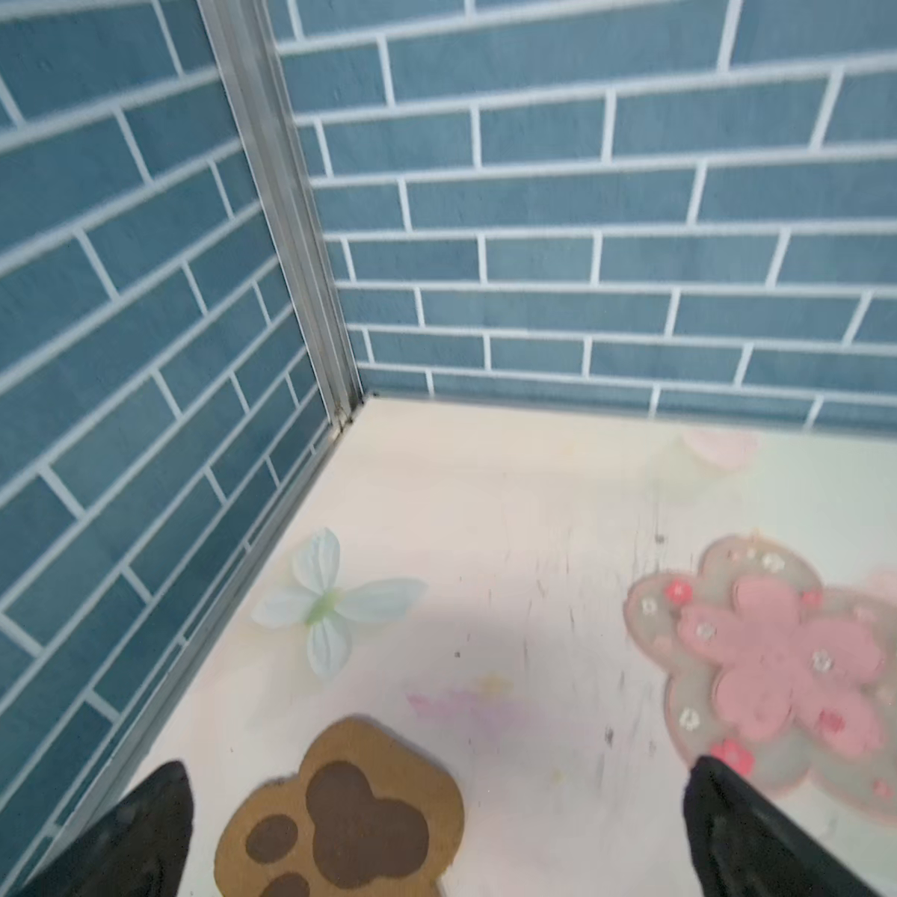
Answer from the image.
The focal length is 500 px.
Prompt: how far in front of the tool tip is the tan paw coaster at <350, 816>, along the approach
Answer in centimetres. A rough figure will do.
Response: 9 cm

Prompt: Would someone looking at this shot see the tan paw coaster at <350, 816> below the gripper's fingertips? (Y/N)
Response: Y

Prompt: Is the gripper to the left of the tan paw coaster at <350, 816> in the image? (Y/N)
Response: N

